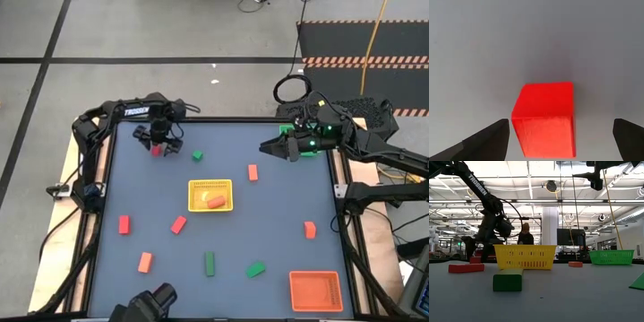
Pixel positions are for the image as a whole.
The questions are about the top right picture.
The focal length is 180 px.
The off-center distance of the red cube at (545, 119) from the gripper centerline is 1.0 centimeters left.
